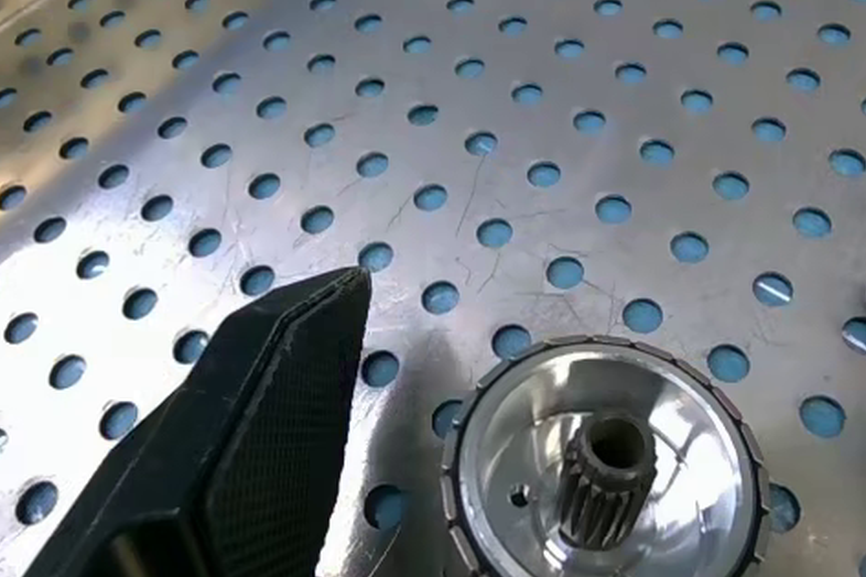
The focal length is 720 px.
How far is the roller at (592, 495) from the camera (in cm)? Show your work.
True size ≈ 3.6 cm
Endpoints: (442, 495), (766, 495)
Size in pixels = 766 - 442 = 324 px
Distance from the camera = focal length · true size / size in pixels = 720 · 3.6 / 324 = 8.0 cm
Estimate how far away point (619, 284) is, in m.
0.12
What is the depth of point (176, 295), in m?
0.12
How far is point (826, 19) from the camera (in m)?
0.15
